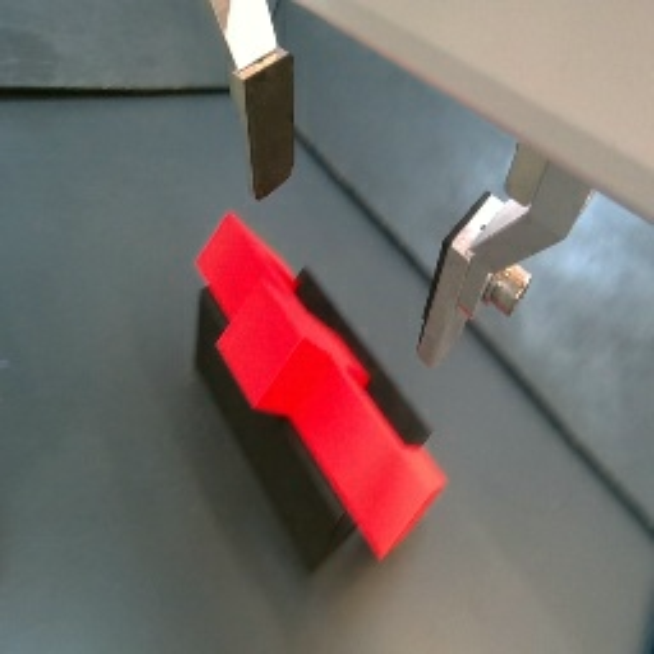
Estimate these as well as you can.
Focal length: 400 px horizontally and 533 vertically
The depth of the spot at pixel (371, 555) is 22 cm.
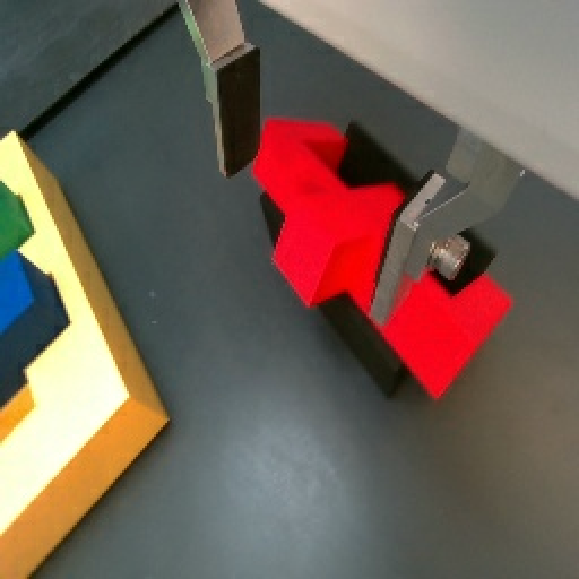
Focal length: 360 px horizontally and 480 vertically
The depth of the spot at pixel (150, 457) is 24 cm.
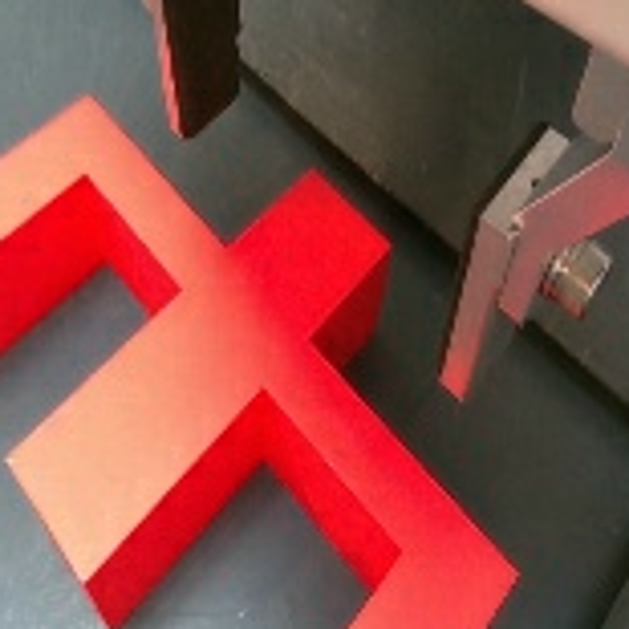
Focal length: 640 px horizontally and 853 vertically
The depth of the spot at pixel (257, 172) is 22 cm.
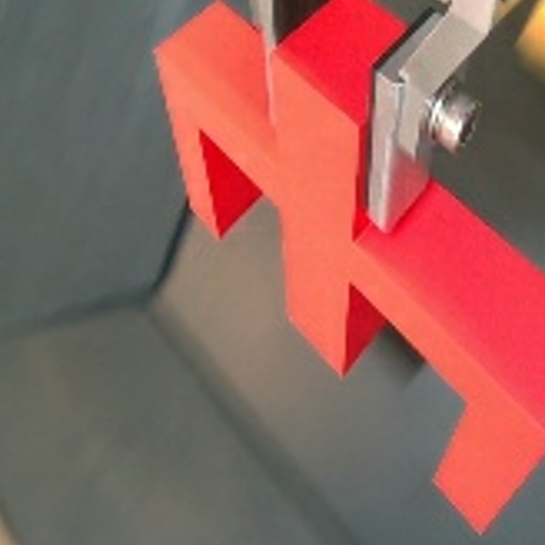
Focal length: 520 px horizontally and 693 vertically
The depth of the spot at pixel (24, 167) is 51 cm.
